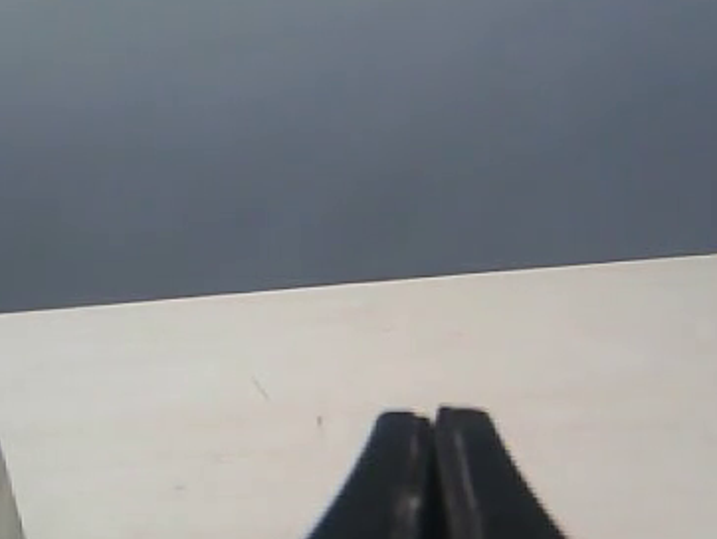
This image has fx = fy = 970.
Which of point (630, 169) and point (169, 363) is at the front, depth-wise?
point (169, 363)
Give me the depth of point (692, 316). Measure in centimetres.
around 59.9 centimeters
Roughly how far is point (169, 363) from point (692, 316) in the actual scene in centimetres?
around 33.0 centimeters
